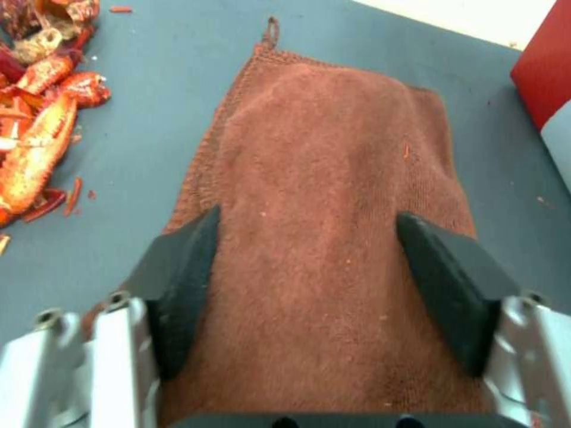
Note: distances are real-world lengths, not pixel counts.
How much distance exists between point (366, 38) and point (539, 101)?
0.136 m

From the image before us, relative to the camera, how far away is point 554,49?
210 millimetres

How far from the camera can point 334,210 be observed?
0.128 meters

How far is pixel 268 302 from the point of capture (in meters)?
0.109

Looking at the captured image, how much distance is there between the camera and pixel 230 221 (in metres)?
0.124

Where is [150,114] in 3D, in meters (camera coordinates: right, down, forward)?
(-0.073, -0.042, 0.158)

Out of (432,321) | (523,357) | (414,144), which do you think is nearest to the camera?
(523,357)

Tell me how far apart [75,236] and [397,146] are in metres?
0.147

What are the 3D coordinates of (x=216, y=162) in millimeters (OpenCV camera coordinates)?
(-33, -19, 138)

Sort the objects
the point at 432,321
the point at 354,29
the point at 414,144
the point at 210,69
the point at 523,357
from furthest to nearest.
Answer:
the point at 354,29, the point at 210,69, the point at 414,144, the point at 432,321, the point at 523,357

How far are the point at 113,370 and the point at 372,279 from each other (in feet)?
0.297

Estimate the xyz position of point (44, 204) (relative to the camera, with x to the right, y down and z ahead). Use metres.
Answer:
(-0.102, -0.004, 0.123)

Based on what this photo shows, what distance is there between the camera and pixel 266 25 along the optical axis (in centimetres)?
22.8

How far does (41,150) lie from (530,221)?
0.253 meters

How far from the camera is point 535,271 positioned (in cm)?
14.8

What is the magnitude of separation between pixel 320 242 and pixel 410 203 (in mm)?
47

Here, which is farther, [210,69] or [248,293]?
[210,69]

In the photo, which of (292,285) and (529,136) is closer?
(292,285)

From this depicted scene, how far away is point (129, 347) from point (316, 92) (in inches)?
5.22

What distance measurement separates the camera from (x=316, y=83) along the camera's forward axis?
6.50 inches

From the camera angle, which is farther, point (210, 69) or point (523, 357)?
point (210, 69)

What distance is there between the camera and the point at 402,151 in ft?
0.474

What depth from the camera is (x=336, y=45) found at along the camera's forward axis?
9.17 inches
